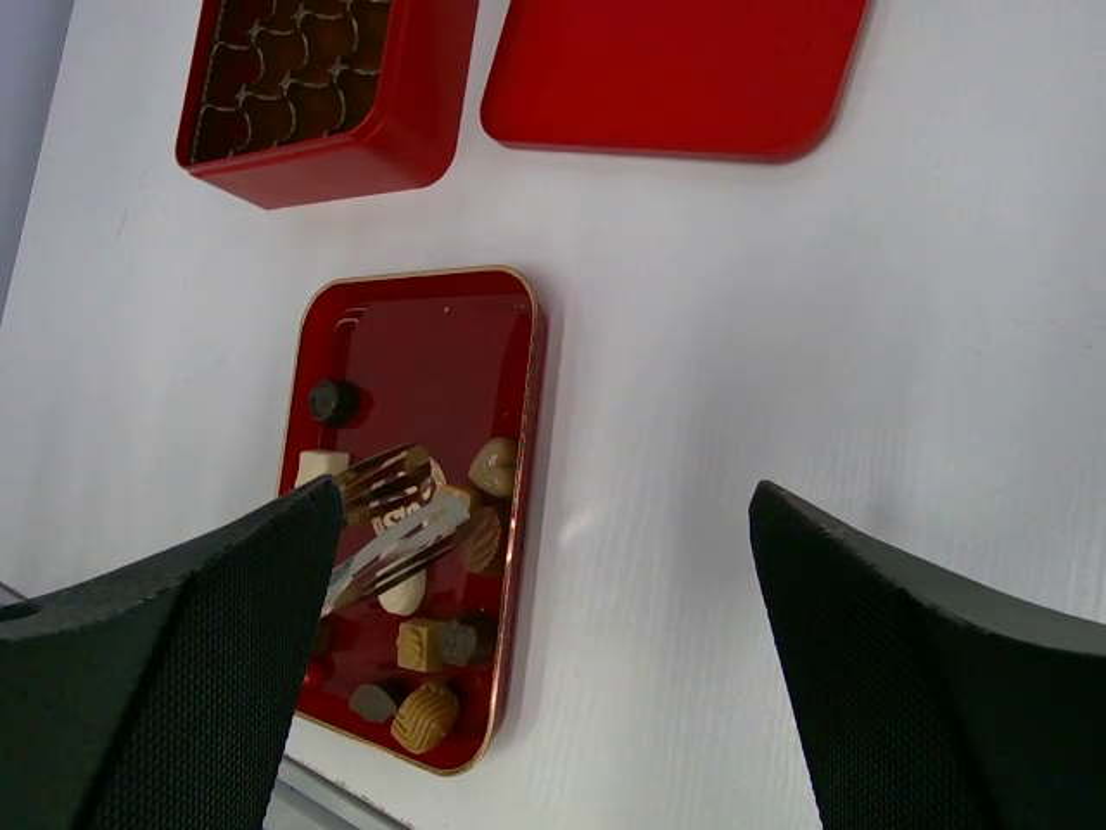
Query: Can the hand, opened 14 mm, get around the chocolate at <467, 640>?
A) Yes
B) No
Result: B
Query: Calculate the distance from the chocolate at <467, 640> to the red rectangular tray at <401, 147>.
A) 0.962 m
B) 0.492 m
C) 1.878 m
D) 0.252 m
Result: D
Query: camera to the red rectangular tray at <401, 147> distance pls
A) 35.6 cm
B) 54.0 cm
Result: A
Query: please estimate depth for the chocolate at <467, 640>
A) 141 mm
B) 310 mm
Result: B
